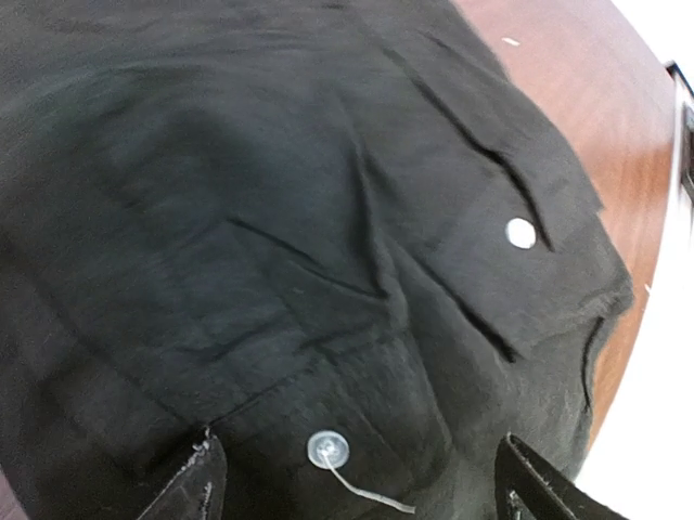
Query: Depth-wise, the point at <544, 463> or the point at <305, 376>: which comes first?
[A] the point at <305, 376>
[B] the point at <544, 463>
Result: B
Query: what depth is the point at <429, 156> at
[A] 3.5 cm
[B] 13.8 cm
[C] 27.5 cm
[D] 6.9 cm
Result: B
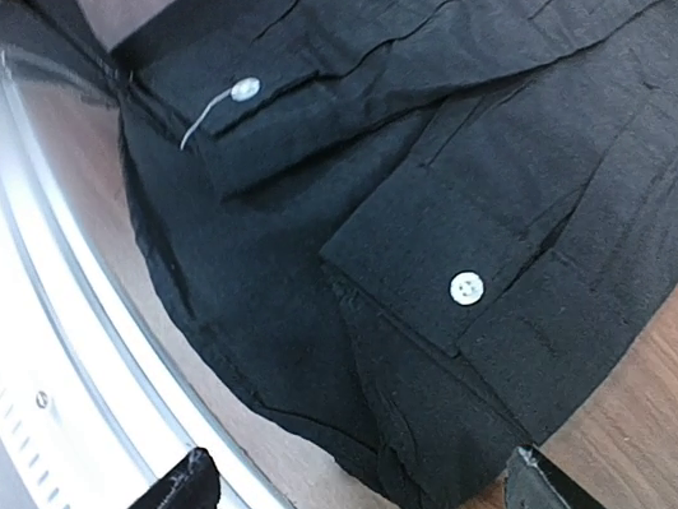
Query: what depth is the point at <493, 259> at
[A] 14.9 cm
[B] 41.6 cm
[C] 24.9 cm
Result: A
